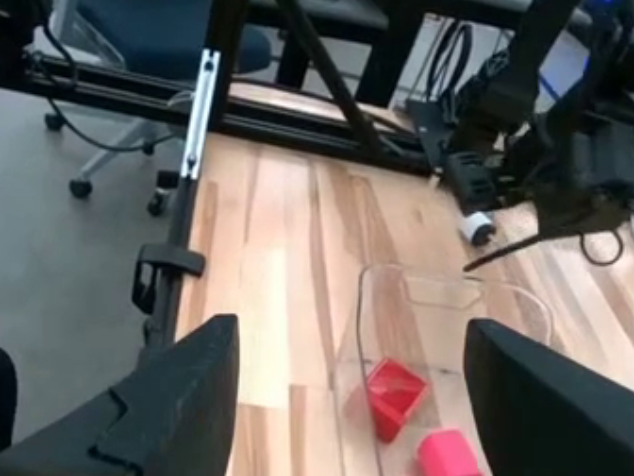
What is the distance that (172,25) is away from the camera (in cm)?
175.9

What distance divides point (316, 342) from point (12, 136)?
1.967 meters

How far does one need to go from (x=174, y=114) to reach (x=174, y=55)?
3.085 ft

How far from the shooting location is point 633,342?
698 mm

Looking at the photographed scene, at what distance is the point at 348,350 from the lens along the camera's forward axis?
0.565 m

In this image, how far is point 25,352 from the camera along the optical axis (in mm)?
1487

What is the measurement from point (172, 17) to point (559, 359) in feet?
6.198

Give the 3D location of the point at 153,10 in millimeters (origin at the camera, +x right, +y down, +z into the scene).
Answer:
(-489, -679, 1811)

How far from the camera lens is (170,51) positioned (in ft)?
5.378

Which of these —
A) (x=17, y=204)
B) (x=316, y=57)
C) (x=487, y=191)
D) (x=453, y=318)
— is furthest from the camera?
(x=17, y=204)

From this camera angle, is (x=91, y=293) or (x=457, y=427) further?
(x=91, y=293)

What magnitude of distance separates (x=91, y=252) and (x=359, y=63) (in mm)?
1007

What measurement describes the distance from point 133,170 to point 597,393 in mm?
2222

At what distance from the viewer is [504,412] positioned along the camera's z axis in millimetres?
91

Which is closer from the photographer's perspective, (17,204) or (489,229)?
(489,229)

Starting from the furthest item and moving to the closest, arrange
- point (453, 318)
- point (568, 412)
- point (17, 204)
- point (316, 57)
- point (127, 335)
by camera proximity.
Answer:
point (17, 204) > point (127, 335) > point (316, 57) > point (453, 318) > point (568, 412)

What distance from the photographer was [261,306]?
0.577 meters

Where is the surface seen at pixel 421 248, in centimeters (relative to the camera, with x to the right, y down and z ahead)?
(12.3, 1.2, 72.6)

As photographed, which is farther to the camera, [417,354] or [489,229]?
[489,229]

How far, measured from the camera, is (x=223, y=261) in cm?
61.0

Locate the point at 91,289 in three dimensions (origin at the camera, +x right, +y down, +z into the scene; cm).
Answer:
(-63.3, 14.6, 169.7)

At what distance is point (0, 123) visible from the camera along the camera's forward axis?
2179 millimetres

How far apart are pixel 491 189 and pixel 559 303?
0.214 metres
